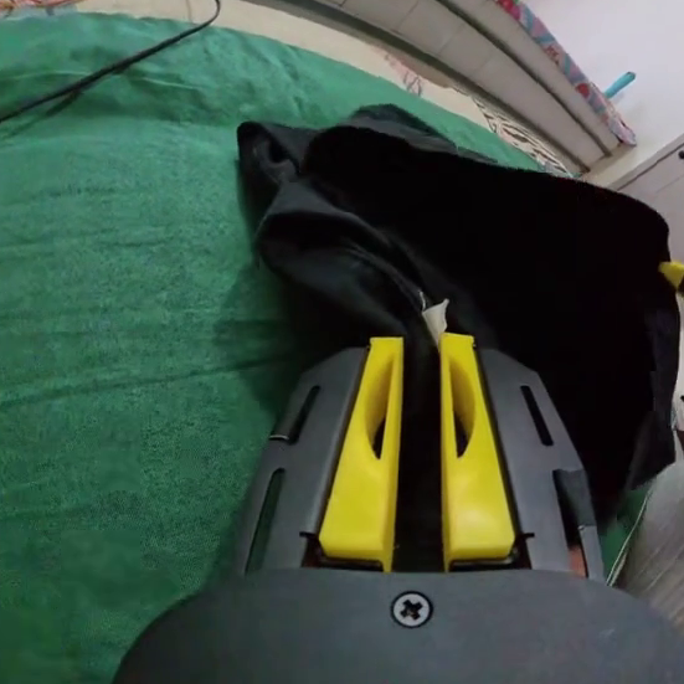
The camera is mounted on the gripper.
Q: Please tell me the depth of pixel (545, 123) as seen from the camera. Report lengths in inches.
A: around 56.5 inches
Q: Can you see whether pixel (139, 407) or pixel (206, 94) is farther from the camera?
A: pixel (206, 94)
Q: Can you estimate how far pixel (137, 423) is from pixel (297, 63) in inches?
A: around 16.6 inches
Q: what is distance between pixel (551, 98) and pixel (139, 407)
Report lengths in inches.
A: around 78.1 inches
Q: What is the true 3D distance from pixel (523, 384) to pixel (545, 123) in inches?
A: around 81.2 inches
